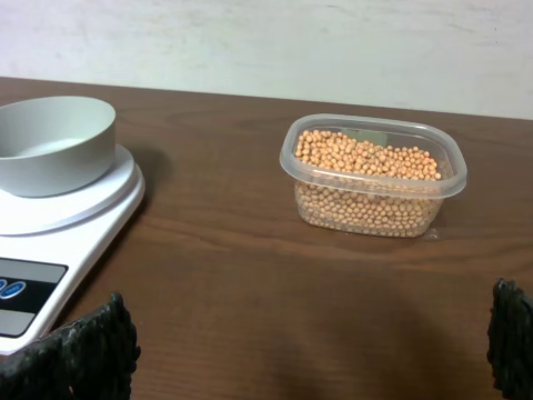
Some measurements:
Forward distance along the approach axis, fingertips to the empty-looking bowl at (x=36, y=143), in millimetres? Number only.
268

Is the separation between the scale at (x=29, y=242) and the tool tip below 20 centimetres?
no

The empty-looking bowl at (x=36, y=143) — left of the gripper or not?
yes

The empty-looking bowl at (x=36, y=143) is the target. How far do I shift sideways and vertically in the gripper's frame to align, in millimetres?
left by 265 / down by 26

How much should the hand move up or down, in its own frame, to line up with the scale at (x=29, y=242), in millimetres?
down by 77

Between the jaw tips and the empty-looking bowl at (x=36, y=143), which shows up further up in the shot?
the empty-looking bowl at (x=36, y=143)

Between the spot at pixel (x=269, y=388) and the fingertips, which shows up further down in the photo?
the spot at pixel (x=269, y=388)

